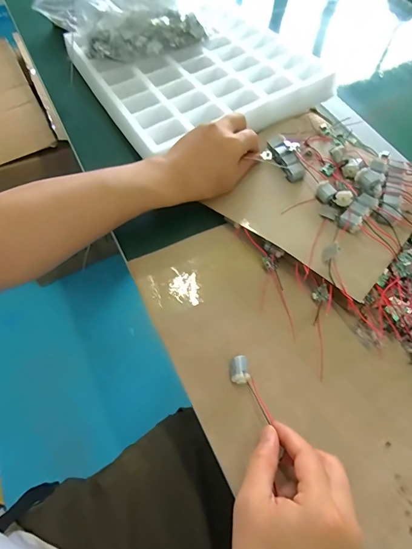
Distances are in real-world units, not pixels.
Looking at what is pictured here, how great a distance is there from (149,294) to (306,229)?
196 mm

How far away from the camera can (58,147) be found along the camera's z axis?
882 millimetres

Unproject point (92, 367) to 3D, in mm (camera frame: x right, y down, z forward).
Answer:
(-363, 297, 1116)

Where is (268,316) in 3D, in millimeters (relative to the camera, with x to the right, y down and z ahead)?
(68, 46, 386)

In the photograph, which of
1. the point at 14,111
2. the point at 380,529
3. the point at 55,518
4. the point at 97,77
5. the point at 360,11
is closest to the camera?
the point at 380,529

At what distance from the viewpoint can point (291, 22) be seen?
49.06 inches

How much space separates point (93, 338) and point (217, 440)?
91.2cm

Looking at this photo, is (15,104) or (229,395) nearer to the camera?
(229,395)

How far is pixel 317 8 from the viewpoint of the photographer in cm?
123.1

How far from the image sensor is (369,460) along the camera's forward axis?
31.7 cm

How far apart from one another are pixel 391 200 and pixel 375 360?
19.3 cm

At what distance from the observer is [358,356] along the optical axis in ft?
1.205

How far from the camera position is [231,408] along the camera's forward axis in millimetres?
337

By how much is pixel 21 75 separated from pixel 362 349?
1177mm

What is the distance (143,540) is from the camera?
368 mm

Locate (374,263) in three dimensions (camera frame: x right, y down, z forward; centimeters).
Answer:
(18.3, -1.2, 38.1)

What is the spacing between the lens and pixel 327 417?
33.8 centimetres

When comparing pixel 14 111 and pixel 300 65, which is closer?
pixel 300 65

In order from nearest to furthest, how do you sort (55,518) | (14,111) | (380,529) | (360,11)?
(380,529) < (55,518) < (14,111) < (360,11)

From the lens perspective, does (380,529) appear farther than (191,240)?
No

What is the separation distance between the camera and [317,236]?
0.400 meters

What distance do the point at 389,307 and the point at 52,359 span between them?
103.8 cm

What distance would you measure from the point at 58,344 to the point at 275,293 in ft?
3.115
